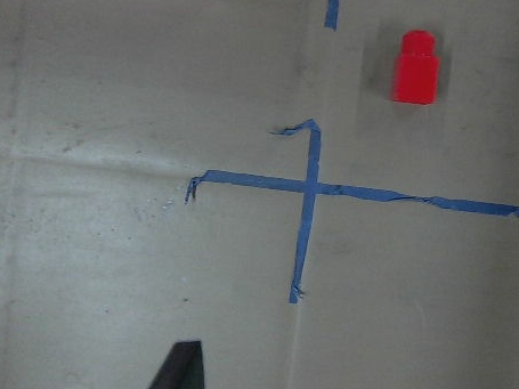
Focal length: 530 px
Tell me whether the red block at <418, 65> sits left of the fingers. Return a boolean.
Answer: false
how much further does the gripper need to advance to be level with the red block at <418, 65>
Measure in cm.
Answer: 27.1
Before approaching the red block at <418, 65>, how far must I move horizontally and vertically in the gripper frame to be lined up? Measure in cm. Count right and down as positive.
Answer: [6.2, -10.3]
